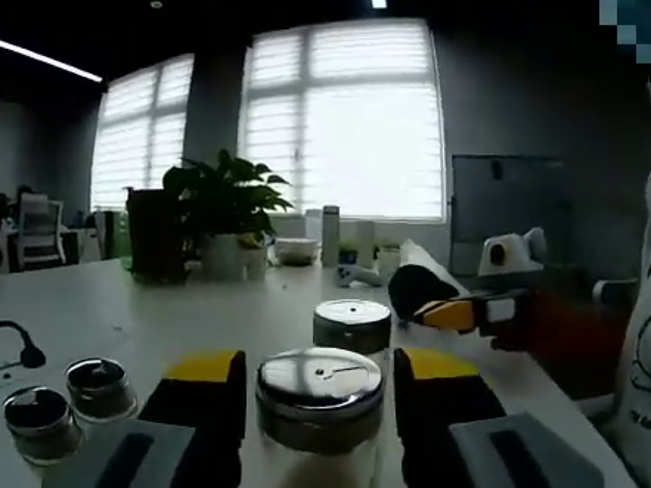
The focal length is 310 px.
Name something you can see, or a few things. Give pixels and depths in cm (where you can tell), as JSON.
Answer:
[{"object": "glass seasoning bottle", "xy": [318, 432]}, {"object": "white table", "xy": [179, 322], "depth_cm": 49.2}, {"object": "potted plant", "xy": [229, 218], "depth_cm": 85.6}]

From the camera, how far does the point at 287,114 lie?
99.30 inches

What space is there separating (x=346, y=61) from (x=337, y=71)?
0.417ft

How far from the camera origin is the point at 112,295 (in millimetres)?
574

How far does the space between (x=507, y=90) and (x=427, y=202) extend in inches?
46.44

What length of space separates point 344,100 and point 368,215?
3.239 ft

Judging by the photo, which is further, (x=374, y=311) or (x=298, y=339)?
(x=298, y=339)

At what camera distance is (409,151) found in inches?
90.55

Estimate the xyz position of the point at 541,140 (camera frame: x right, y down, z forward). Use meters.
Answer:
(1.716, -0.767, 1.910)

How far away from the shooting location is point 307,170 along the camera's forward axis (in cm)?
252.5

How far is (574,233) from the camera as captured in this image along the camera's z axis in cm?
182.8

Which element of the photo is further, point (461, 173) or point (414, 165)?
point (414, 165)

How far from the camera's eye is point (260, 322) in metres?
0.535

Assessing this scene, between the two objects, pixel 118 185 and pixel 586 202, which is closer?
pixel 586 202

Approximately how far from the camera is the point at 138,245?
0.835m

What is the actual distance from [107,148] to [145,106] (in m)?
0.838

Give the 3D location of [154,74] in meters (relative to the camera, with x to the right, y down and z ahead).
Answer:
(-2.077, -1.992, 2.890)

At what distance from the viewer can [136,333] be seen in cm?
40.7
